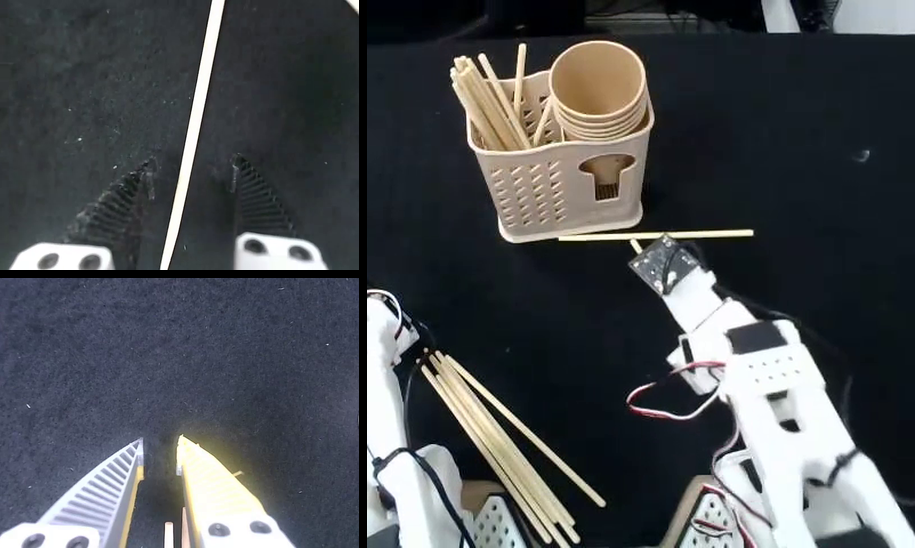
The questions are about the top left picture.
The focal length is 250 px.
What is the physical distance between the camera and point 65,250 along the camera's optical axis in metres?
0.075

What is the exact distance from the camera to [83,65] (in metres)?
0.124

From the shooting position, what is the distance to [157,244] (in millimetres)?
148

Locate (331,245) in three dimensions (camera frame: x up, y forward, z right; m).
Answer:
(-0.072, 0.160, 0.098)

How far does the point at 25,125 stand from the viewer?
0.127m

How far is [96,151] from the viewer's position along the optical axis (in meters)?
0.134

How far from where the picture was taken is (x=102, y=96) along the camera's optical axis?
12.8cm

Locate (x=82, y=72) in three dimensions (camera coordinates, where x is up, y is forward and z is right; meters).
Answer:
(0.029, 0.125, -0.046)

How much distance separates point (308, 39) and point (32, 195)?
166 mm

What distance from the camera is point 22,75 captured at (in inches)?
4.82

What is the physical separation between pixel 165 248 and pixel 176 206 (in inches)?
1.05

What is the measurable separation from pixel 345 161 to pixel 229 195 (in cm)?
7.1

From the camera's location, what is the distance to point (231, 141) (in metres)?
0.140

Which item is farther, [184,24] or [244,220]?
[184,24]

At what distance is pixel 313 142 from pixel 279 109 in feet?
0.094

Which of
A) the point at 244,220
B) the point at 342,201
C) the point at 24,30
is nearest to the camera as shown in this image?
the point at 244,220

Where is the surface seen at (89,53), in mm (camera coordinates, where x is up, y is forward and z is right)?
(38, 123, -42)

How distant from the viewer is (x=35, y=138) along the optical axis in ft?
0.423

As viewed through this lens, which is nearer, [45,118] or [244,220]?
[244,220]

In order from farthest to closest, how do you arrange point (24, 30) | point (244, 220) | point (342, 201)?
point (342, 201), point (24, 30), point (244, 220)

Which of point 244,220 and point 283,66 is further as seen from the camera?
point 283,66

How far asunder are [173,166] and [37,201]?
0.074 metres

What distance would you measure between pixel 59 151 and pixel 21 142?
19mm
